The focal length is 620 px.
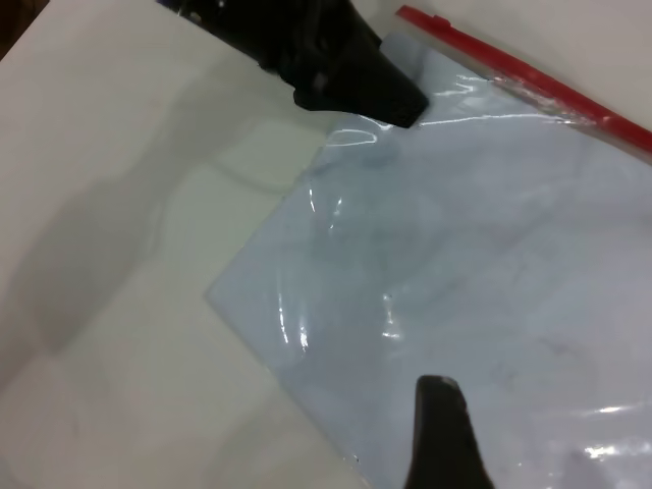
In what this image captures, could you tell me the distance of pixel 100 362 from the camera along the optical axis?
0.395 meters

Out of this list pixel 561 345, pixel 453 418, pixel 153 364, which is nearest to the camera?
pixel 453 418

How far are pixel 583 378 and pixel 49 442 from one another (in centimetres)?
31.2

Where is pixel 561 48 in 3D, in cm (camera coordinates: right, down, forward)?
(12.5, -10.5, 32.5)

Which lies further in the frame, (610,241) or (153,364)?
(153,364)

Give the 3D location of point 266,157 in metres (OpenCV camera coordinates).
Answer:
(-0.034, -0.058, 0.388)

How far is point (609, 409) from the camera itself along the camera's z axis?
0.255 metres

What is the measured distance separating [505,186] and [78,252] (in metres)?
0.297

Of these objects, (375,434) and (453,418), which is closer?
(453,418)

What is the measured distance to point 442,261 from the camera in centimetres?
31.1

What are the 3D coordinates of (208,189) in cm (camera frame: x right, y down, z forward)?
(-7.3, -3.9, 40.3)

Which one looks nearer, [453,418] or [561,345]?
[453,418]

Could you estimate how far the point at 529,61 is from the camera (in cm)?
33.1

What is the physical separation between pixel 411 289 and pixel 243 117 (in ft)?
0.568

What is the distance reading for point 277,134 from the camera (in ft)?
1.280

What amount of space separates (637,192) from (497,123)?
0.077 meters

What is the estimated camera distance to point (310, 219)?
355 millimetres

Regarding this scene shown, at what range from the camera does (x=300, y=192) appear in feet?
1.200

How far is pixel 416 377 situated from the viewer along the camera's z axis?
0.296 m

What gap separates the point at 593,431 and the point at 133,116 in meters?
0.366

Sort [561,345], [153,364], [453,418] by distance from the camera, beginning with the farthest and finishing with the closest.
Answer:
[153,364]
[561,345]
[453,418]

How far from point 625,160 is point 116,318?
0.308 m

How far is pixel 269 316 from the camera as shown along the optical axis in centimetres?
34.6
